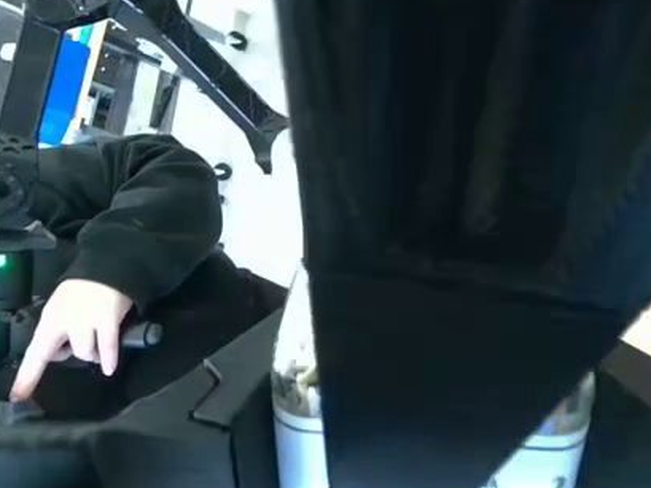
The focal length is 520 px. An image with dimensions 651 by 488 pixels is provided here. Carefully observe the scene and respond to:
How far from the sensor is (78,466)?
0.118 feet

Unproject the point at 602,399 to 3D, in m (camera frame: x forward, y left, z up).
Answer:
(0.069, -0.039, -0.022)

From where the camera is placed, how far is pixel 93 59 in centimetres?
303.4

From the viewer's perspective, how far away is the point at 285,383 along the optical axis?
0.071 meters

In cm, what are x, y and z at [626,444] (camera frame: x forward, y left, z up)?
(6.4, -3.9, -2.6)

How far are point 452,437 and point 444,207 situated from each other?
26mm

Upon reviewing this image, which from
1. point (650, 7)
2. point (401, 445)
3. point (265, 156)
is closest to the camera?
point (650, 7)

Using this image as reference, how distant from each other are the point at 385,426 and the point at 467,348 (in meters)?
0.013

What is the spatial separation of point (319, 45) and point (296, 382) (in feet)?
0.151

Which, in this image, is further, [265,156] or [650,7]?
[265,156]

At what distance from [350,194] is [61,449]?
2.8cm

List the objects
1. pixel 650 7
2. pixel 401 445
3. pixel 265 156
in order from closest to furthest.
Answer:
pixel 650 7, pixel 401 445, pixel 265 156

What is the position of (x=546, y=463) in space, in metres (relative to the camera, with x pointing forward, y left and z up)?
(0.066, -0.029, -0.029)

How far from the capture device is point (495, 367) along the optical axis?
50 millimetres

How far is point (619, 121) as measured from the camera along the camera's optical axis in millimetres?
39

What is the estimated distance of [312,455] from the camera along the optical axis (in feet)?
0.229

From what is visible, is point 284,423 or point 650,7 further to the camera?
point 284,423

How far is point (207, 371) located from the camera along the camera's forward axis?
0.075m

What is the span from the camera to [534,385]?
0.165ft

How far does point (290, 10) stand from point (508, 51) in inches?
0.66

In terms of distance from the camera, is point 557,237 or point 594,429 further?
point 594,429

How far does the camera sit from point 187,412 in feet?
0.209
